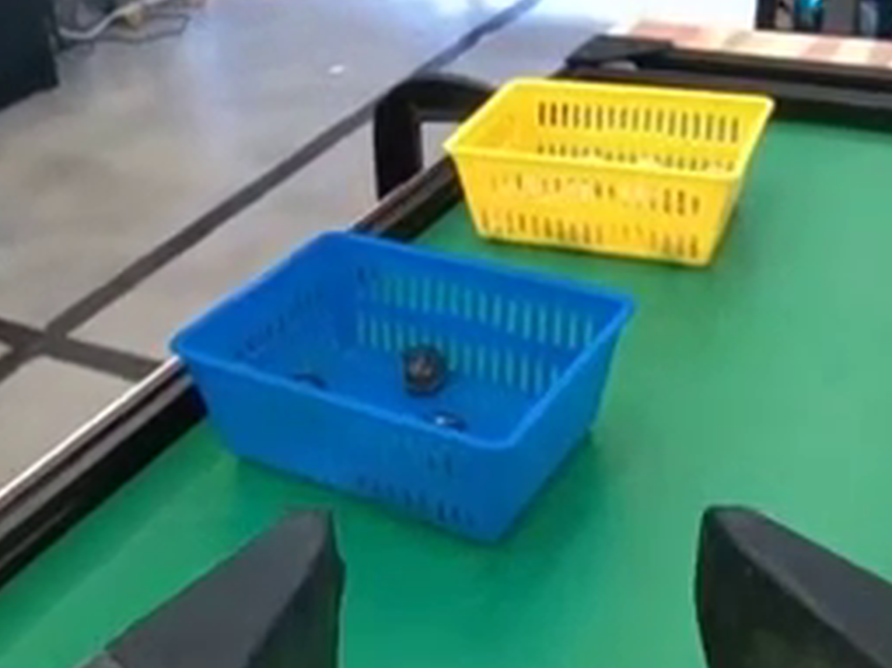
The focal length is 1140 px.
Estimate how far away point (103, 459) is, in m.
0.472
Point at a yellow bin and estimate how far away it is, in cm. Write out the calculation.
Position in the image: (599, 166)
Edge pixels: (452, 156), (741, 182)
Span in the image = √((741 - 452)² + (182 - 156)²) = 290 px
Actual span ≈ 15.5 cm
Distance = focal length × actual span / span in the image = 1140 × 15.5 / 290 = 60.9 cm
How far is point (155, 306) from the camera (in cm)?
215.2
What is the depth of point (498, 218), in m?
0.632
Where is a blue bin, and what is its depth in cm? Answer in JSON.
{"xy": [337, 306], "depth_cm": 54.7}
